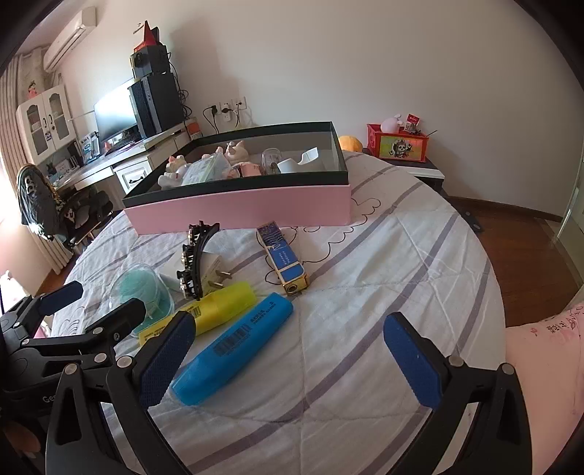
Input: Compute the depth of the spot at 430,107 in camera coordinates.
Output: 0.969 m.
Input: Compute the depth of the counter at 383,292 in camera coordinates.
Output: 0.156 m.
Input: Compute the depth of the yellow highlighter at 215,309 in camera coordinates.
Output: 0.150 m.
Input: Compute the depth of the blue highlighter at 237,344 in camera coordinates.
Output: 0.131 m.
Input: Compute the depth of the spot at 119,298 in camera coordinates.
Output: 0.152 m.
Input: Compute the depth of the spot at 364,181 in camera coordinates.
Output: 0.282 m.
